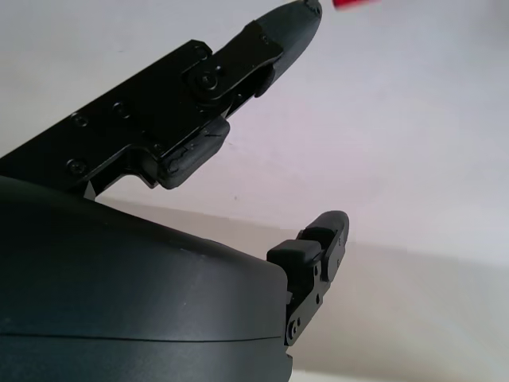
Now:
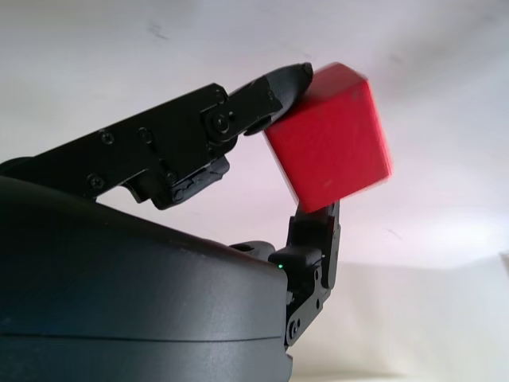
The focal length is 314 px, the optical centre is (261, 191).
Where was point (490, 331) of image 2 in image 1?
out of view
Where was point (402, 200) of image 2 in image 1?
out of view
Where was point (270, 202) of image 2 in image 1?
[373, 172]
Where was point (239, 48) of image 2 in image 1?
out of view
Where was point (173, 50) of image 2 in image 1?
out of view
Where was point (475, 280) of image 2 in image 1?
out of view
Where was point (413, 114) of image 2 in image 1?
out of view
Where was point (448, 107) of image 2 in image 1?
out of view
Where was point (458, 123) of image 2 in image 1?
out of view
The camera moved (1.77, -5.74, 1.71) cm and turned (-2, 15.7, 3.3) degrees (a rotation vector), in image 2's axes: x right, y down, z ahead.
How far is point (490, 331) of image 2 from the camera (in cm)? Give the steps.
Match in image 1: out of view, so can't triangulate
Depth by eye ≈ 83.2 cm
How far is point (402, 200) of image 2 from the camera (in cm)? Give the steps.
Match in image 1: out of view, so can't triangulate
Depth by eye ≈ 40.0 cm
